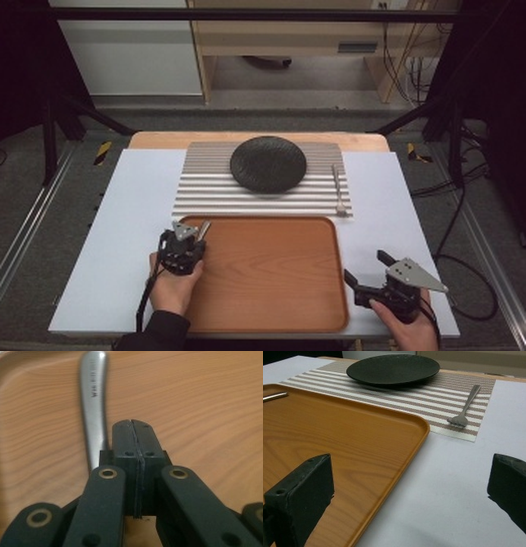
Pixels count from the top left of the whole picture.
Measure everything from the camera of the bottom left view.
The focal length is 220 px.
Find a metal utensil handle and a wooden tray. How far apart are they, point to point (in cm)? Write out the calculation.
Metal utensil handle: pixel (94, 391), depth ≈ 12.5 cm
Wooden tray: pixel (221, 406), depth ≈ 12.9 cm
Gap in the image plane ≈ 7.6 cm
Depth gap = 12.9 − 12.5 = 0.4 cm
Straight-line distance = √(gap in the image plane² + depth gap²) = √(7.6² + 0.4²) = 7.6 cm
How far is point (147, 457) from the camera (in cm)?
7.4
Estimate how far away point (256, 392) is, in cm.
13.5
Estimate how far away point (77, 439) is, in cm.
11.6
